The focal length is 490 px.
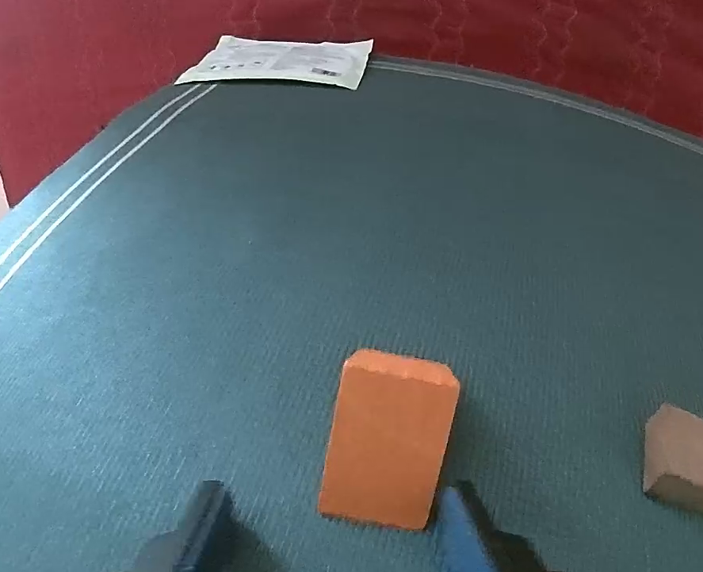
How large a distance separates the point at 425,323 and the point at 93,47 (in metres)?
0.543

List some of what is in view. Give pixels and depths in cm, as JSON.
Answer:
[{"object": "orange block", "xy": [387, 439], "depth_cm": 11.5}]

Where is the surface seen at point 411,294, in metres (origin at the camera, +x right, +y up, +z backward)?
(0.023, -0.003, -0.185)

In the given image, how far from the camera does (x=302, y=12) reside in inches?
16.92

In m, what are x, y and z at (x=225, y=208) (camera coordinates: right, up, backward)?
(-0.059, 0.038, -0.224)

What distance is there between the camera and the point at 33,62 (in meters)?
0.497

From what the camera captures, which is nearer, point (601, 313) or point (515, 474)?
point (515, 474)

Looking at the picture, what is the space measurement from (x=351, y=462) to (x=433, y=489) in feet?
0.072

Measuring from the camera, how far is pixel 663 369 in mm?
164

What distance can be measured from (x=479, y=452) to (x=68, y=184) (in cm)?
25.4

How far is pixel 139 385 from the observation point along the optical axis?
14.9 cm

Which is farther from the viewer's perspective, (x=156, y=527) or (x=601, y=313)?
(x=601, y=313)

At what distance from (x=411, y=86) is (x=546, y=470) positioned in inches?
11.97

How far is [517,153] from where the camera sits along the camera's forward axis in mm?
283

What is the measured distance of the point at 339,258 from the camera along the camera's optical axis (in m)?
0.199

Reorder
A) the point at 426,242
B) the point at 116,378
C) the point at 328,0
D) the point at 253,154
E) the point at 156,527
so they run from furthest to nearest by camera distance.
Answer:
1. the point at 328,0
2. the point at 253,154
3. the point at 426,242
4. the point at 116,378
5. the point at 156,527

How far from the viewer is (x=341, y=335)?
0.551ft

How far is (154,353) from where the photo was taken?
0.159 m
